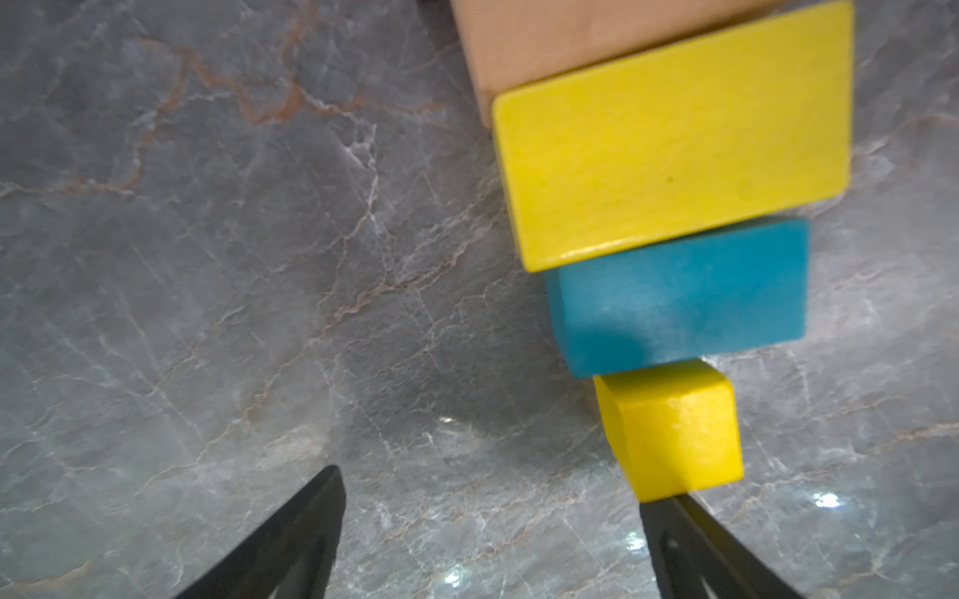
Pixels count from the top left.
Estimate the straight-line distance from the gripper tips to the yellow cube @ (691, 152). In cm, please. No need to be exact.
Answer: Approximately 9 cm
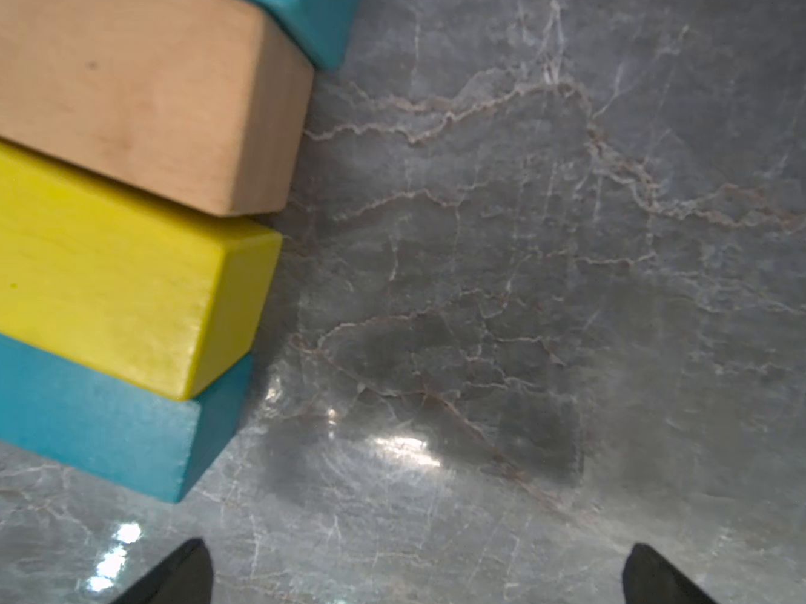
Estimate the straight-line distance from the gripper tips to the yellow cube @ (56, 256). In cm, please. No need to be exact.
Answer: Approximately 9 cm
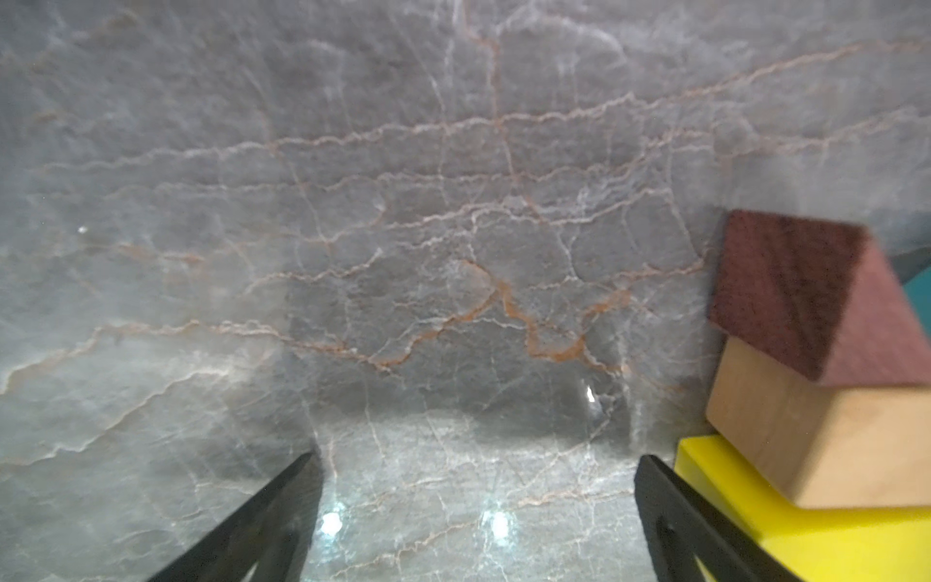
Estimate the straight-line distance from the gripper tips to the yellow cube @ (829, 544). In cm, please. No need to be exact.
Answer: Approximately 8 cm
